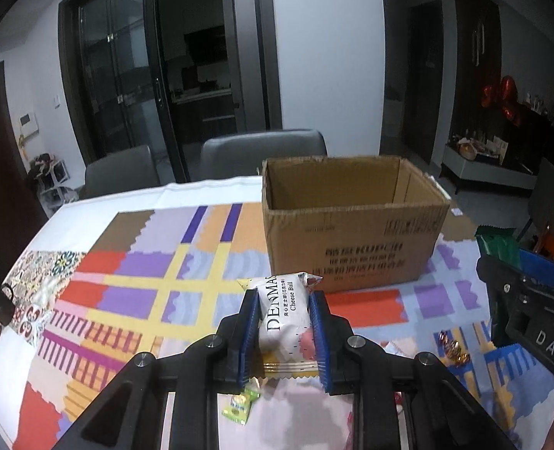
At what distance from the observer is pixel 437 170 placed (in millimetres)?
2216

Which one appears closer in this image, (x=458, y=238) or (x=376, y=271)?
(x=376, y=271)

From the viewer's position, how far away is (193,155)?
290.9cm

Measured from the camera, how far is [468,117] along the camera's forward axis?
167.6 cm

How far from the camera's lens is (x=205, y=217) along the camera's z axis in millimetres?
529

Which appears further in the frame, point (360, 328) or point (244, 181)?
point (244, 181)

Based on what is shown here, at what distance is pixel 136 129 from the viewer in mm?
1418

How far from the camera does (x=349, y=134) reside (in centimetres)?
130.3

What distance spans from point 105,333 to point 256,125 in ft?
4.71

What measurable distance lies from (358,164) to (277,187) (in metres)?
0.14

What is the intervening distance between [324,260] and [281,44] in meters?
1.23

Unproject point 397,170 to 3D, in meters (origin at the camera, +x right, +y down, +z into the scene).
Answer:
(0.207, -0.097, 0.367)

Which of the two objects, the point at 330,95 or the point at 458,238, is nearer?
the point at 458,238

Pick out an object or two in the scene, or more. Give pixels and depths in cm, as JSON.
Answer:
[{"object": "patchwork cloth", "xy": [140, 276], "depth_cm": 39.5}, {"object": "white pillar", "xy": [326, 52], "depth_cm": 100.9}]

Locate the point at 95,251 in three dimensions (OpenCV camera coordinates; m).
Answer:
(-0.455, 0.060, 0.466)

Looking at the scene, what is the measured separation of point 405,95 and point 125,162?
352.5cm

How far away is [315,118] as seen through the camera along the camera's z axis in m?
1.26

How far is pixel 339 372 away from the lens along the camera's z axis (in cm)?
6.1
